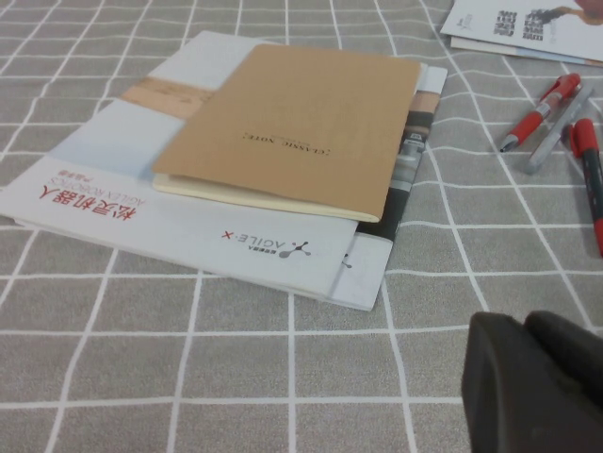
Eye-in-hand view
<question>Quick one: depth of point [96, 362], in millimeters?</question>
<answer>It's 265 millimeters away.</answer>
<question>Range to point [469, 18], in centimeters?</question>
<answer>About 57.4 centimeters from the camera.</answer>
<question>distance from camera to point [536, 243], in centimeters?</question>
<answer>Maybe 32.8 centimeters.</answer>
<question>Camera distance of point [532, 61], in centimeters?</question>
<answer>51.0 centimeters, roughly.</answer>
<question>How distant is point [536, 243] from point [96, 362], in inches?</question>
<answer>About 9.6 inches, straight-line.</answer>
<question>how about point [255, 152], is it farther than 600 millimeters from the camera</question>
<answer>no</answer>
